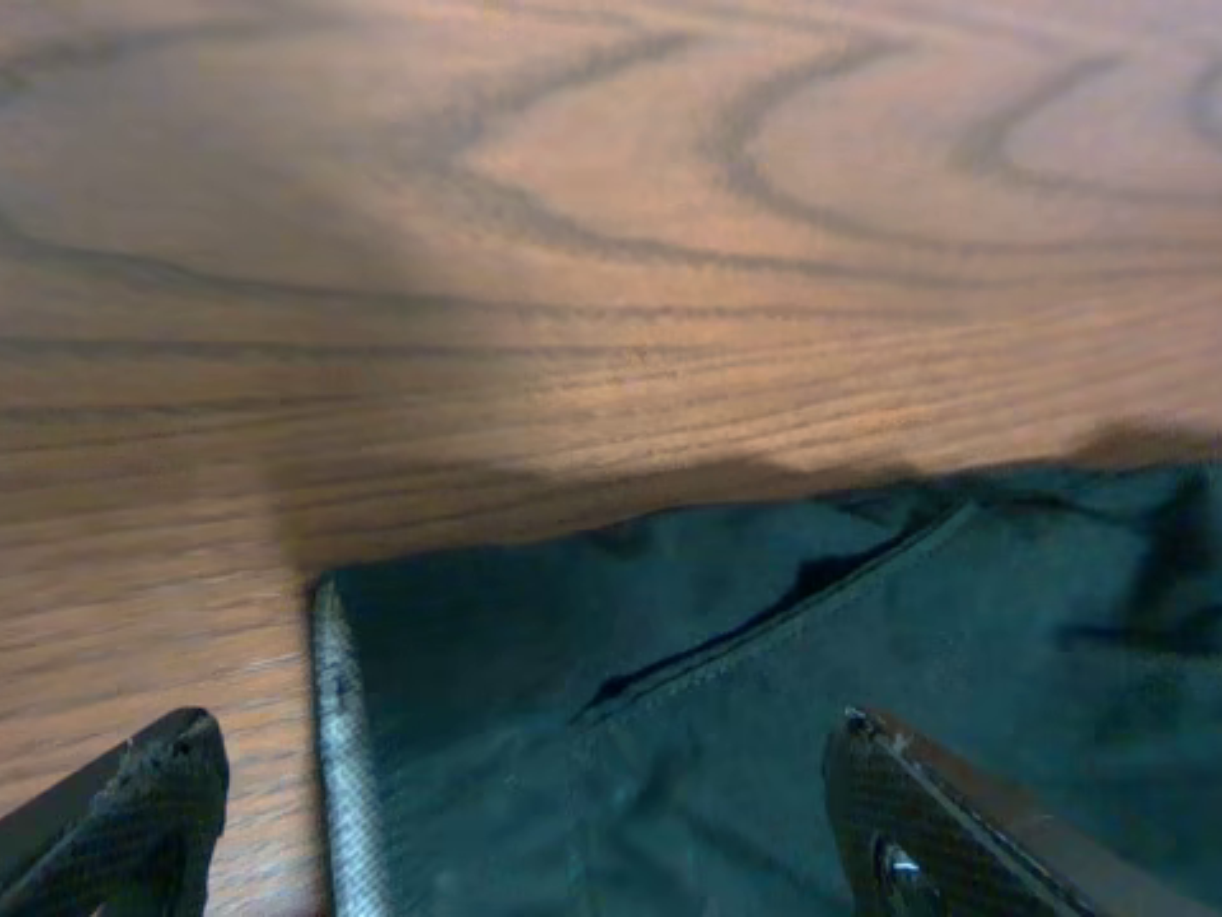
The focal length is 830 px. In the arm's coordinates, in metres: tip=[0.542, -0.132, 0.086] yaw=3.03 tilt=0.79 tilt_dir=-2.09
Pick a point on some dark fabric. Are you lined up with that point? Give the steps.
Dark fabric: at (1080, 615)
Going straight down, the gripper lands at: (380, 717)
Gap right in the picture ≈ 0.196 m
Gap up in the picture ≈ 0.027 m
Picture right, in the arm's axes = (cos(yaw), sin(yaw)) = (cos(3.03), sin(3.03)) = (-0.994, 0.111)
Picture up, in the arm's axes = (-sin(yaw), cos(yaw)) = (-0.111, -0.994)
Move = gap right * picture right + gap up * picture up = 0.196 * (-0.994, 0.111) + 0.027 * (-0.111, -0.994) = (-0.198, -0.005) m
New position = tip + move = (0.542, -0.132) + (-0.198, -0.005) = (0.344, -0.137) m
Distance to move = sqrt((-0.198)^2 + (-0.005)^2) = 0.198 m
Lined up (within 0.02 m)? 0.198 >= 0.02, so no
